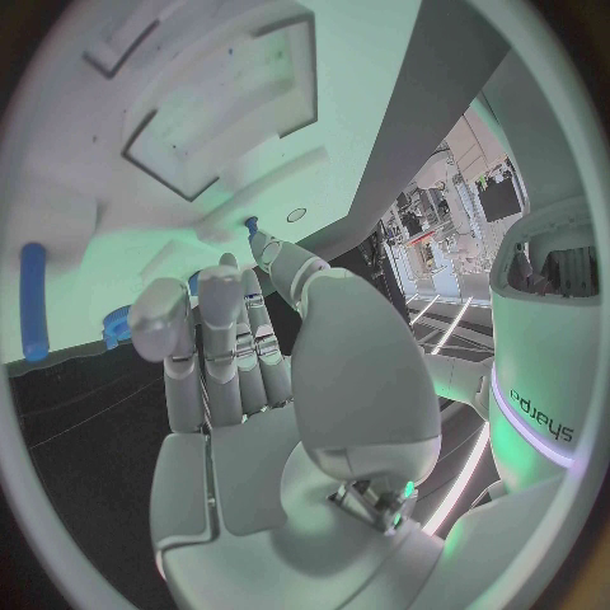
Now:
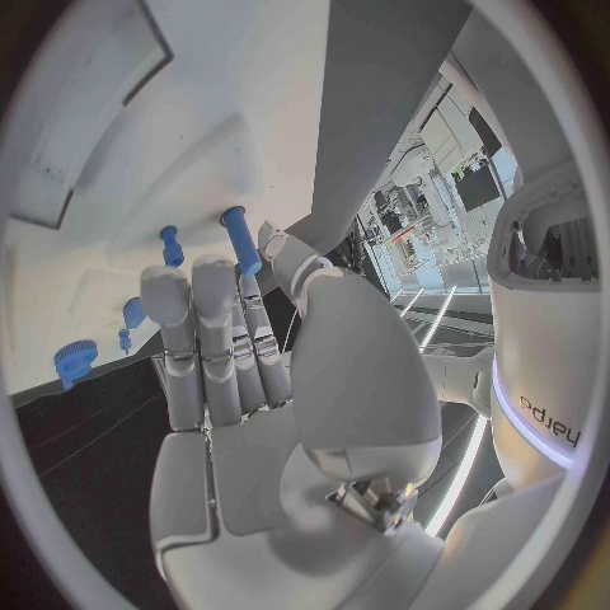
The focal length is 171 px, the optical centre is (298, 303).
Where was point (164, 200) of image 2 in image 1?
[258, 196]
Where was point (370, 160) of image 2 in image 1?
[401, 177]
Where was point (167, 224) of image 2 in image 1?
[252, 215]
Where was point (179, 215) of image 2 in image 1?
[263, 210]
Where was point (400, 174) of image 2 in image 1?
[424, 177]
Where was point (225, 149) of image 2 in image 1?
[308, 168]
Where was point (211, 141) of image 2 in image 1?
[302, 162]
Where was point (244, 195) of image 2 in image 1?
[308, 199]
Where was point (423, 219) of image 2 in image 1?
[444, 224]
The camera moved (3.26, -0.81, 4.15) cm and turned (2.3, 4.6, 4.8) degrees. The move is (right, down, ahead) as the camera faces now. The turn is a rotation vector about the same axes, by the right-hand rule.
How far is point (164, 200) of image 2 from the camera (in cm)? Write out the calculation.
In image 1: (258, 196)
Lens distortion: too large to triangulate
Depth by eye ≈ 7.3 cm
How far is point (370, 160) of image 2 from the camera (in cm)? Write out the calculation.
In image 1: (401, 177)
Lens distortion: too large to triangulate
Depth by eye ≈ 18.1 cm
